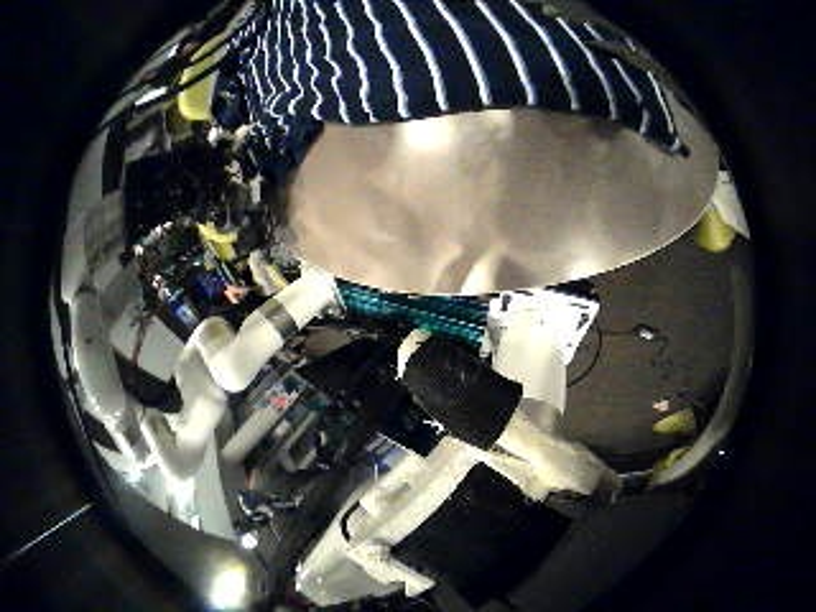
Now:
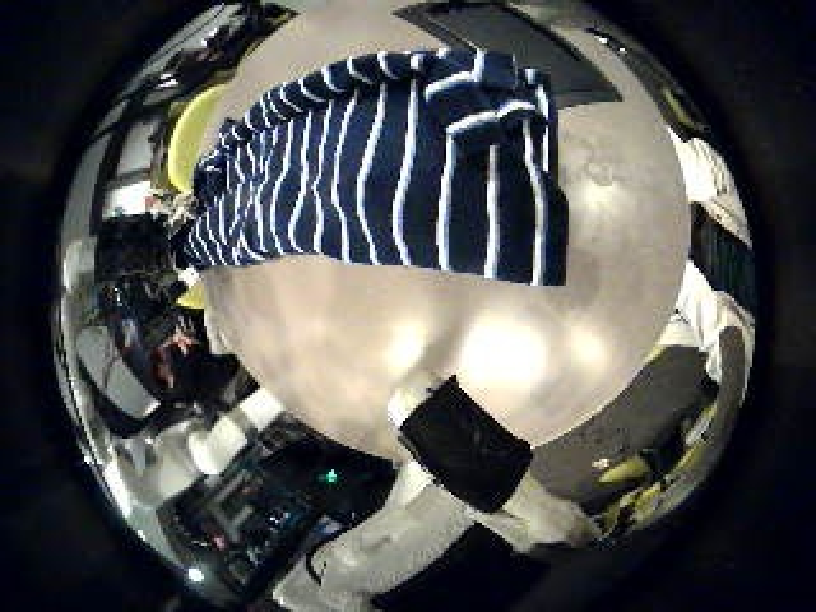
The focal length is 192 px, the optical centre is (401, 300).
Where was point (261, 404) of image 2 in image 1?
[302, 291]
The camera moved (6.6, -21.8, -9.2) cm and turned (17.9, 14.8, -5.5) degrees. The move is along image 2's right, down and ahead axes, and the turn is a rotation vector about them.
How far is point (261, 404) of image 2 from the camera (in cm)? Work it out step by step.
In image 1: (302, 291)
Lens distortion: too large to triangulate
Estimated depth: about 41.1 cm
